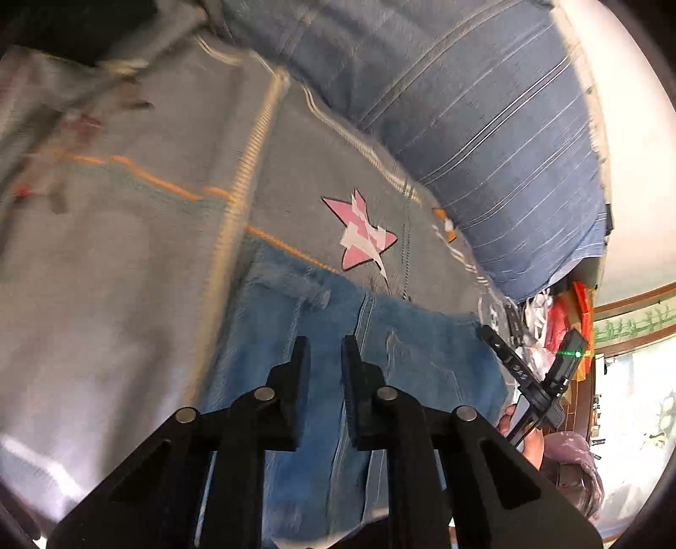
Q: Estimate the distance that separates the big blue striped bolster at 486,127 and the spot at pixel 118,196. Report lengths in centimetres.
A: The vector from the big blue striped bolster at 486,127 to the spot at pixel 118,196 has a length of 44 centimeters.
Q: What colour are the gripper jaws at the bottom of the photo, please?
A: Black
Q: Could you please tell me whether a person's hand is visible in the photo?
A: Yes, part of a hand is visible on the right side.
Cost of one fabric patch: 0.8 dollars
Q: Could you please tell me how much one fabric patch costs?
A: One fabric patch costs 0.8 dollars.
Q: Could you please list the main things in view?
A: Grey cover, blue denim, striped bolster, star patch, grippers, a hand
